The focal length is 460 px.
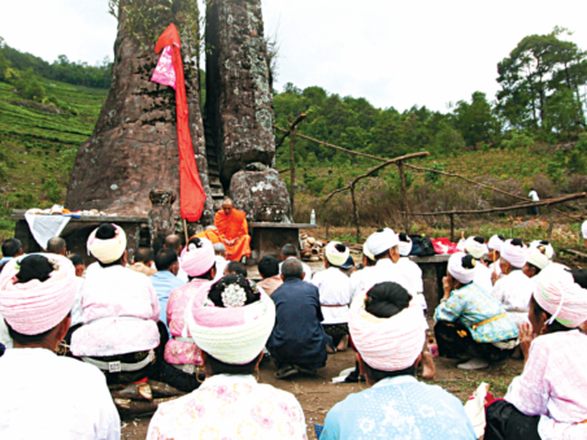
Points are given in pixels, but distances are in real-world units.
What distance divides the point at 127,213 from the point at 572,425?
29.9 ft

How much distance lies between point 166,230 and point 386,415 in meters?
7.81

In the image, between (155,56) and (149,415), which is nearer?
(149,415)

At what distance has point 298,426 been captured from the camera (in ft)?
5.57

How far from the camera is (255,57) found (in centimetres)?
1111

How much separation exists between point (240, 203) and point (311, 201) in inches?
223

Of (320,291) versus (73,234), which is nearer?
(320,291)

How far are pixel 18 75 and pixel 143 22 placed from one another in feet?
163

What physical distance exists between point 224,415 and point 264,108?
1013 centimetres

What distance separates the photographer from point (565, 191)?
67.3 feet

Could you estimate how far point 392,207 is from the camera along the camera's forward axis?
12.4 metres

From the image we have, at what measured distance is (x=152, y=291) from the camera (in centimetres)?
395

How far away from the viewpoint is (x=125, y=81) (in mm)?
11025

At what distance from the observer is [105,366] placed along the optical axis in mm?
3750

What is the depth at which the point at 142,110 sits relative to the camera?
10781 millimetres

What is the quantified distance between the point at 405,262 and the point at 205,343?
412 centimetres

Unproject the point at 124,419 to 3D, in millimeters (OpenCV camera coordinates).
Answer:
(-1344, 1573, 3707)

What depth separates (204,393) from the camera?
66.4 inches

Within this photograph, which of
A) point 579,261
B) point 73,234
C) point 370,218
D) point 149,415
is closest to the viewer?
point 149,415

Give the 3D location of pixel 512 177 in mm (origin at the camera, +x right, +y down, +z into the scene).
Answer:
(11839, -2373, 24735)

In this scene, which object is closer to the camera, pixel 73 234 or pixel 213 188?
pixel 73 234

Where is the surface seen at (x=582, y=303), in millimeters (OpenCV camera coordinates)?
(1492, 424, 2391)

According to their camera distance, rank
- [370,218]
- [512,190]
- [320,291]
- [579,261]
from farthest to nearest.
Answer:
[512,190] → [370,218] → [579,261] → [320,291]
